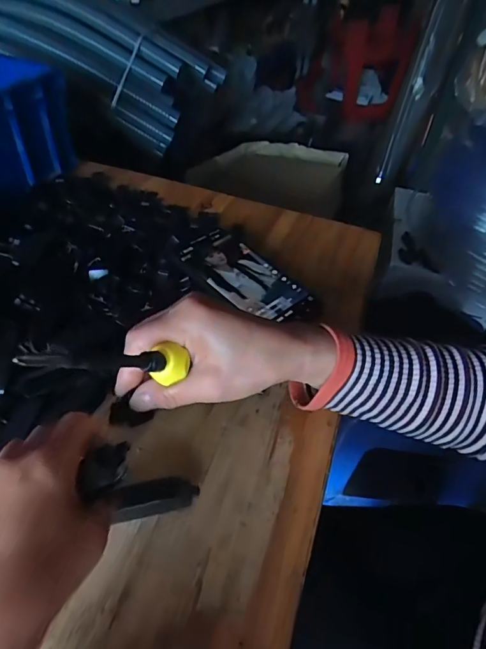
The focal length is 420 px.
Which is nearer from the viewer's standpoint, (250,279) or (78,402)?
(78,402)

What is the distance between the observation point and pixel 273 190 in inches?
46.84

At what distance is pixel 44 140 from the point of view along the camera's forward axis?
54.0cm

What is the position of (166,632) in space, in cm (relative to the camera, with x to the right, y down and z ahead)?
(-4.3, 17.4, 23.6)

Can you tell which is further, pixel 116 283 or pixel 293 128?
pixel 293 128

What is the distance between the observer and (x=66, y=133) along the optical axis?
1.883 feet

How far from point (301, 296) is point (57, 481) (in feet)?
0.942

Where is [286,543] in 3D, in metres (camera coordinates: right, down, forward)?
(0.028, 0.143, 0.273)

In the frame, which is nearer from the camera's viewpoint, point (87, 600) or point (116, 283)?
point (87, 600)

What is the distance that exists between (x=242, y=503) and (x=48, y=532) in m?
0.135

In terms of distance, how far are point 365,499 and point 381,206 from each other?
777mm

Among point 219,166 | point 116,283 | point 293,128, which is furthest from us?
point 293,128

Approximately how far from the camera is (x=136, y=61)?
758 mm

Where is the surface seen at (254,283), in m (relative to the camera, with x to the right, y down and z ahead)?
(0.011, -0.042, 0.426)

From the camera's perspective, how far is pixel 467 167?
84.4 centimetres

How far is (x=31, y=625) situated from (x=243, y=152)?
1123 millimetres

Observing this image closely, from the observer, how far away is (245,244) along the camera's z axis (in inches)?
18.44

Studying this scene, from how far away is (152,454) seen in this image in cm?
31.3

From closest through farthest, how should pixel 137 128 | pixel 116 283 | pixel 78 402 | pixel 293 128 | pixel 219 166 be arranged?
pixel 78 402 < pixel 116 283 < pixel 137 128 < pixel 219 166 < pixel 293 128

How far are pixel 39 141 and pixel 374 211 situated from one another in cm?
91.5

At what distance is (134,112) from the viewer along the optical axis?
30.57 inches

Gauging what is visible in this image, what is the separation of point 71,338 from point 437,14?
1077mm

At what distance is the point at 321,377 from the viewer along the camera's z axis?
0.923 ft
